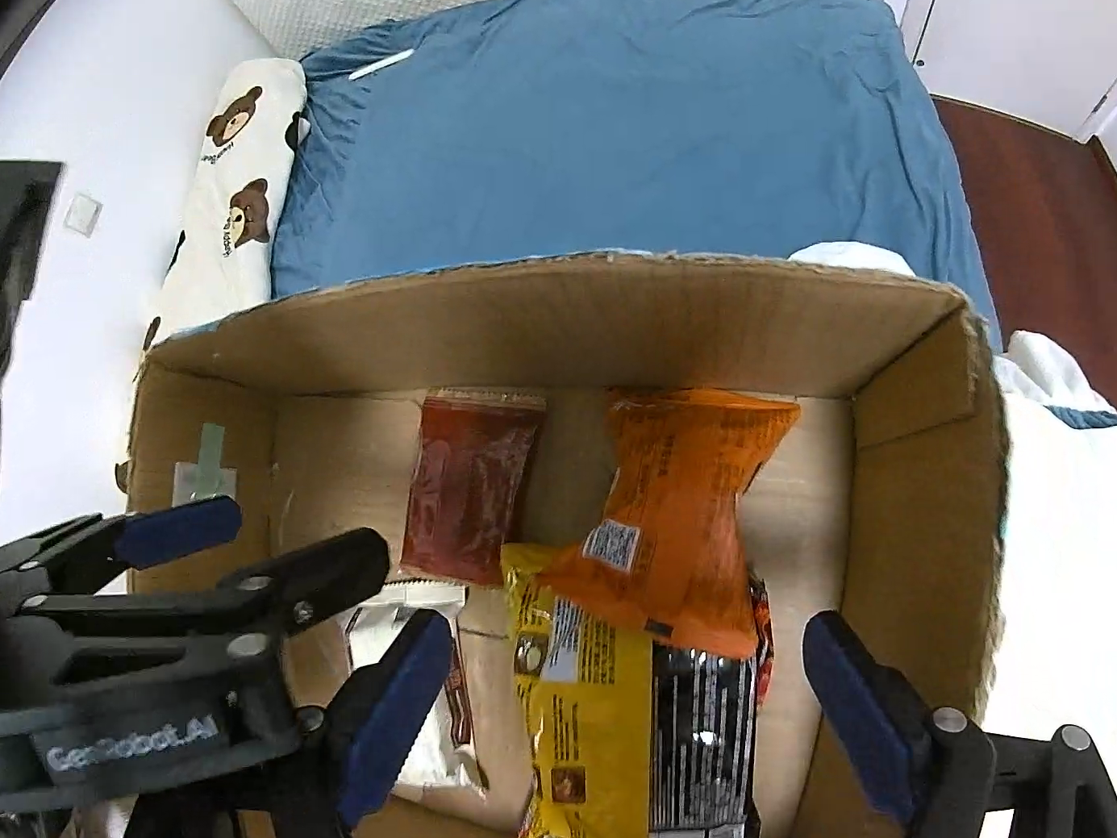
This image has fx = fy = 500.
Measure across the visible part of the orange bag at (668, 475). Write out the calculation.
Actual size ~ 9.1 cm
Opposite edges: (639, 630), (684, 390)
Apparent size = sqrt((684 - 639)**2 + (630 - 390)**2) = 244 px
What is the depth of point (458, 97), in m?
0.693
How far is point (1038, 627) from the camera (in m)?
0.166
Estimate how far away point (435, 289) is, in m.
0.128
